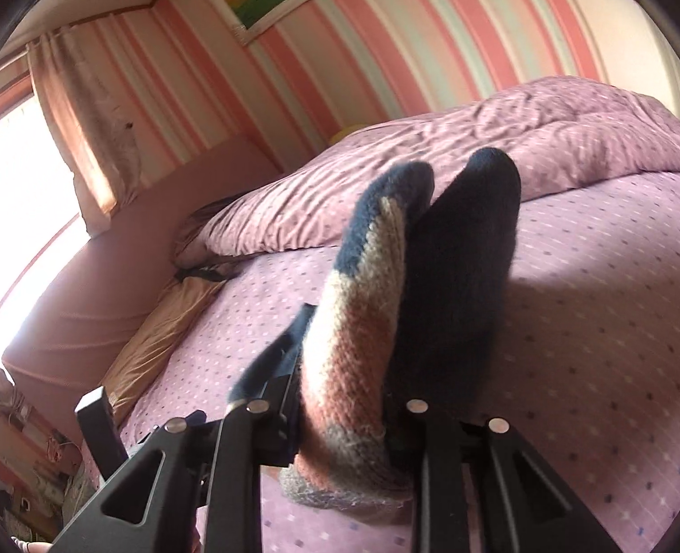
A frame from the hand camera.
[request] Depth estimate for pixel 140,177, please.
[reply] 3.6 ft
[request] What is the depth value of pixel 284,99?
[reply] 4.6 ft
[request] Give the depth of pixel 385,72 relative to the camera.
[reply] 3.7 ft
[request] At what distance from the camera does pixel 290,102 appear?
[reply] 4.6 ft
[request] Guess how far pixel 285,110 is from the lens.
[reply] 4.8 ft
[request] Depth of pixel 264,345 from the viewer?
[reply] 1.8 ft
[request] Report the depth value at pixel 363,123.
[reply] 4.5 ft
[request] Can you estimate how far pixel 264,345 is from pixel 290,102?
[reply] 4.9 ft
